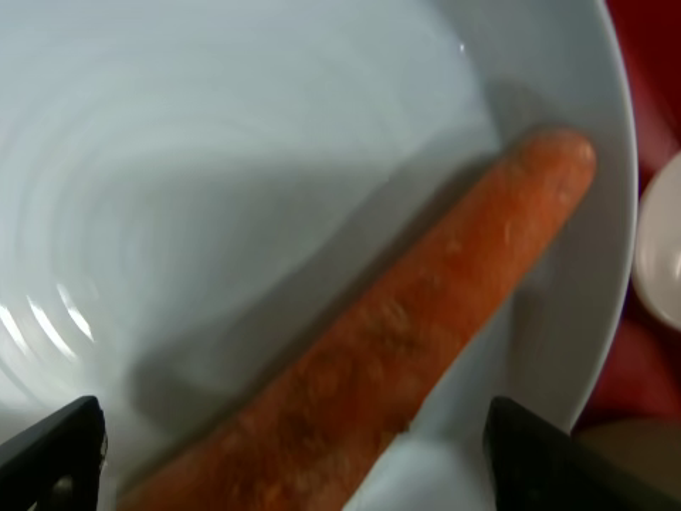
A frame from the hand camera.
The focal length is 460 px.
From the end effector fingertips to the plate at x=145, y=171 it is 2.4 inches.
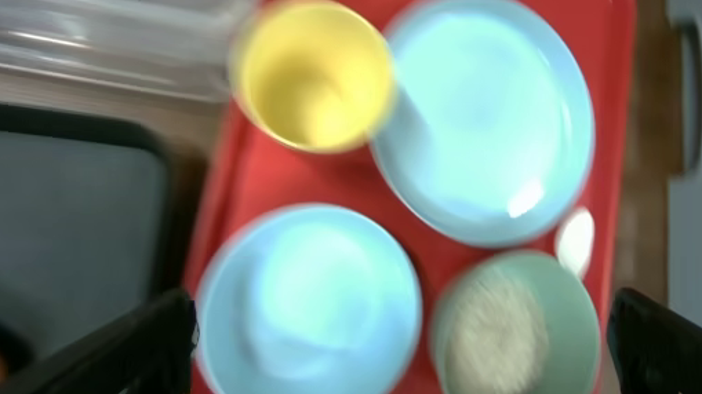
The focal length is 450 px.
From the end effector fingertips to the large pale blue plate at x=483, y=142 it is 10.1 inches.
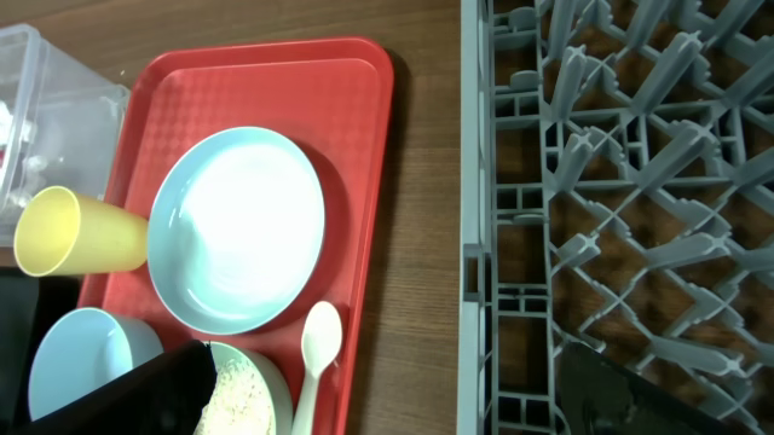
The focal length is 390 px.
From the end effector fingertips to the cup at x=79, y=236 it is 12.9 inches.
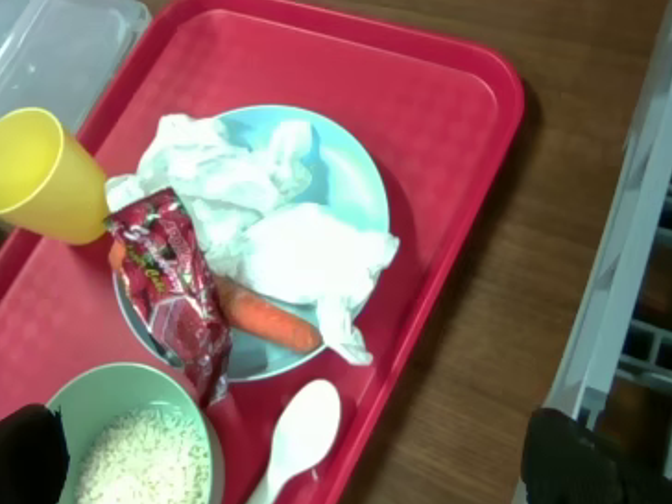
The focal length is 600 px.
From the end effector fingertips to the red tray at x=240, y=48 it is 16.1 inches.
